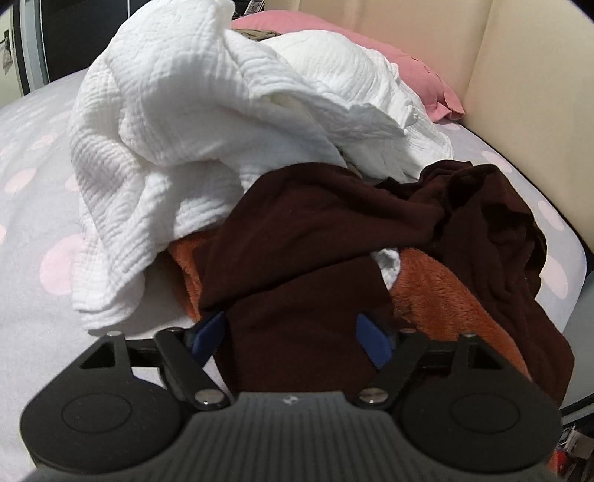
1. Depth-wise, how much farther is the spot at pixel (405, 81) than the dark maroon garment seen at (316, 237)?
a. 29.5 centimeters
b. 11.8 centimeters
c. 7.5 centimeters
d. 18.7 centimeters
a.
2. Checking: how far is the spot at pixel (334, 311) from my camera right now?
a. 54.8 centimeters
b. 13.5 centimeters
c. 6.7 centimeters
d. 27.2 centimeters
b.
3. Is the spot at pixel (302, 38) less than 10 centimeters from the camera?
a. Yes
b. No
b.
